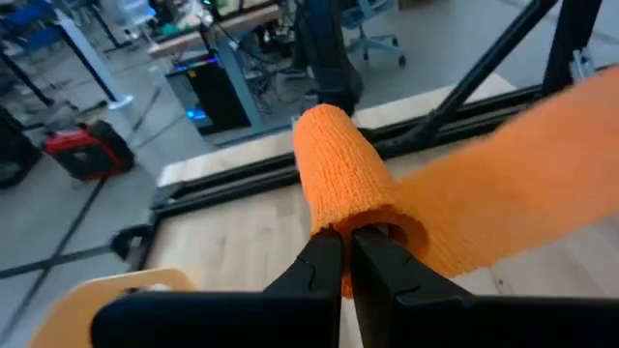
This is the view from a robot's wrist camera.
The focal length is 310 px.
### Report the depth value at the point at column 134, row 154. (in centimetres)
259.9 centimetres

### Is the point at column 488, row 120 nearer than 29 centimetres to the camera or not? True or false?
False

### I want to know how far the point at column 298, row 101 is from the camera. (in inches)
98.8 inches

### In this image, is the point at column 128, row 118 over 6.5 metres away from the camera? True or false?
False

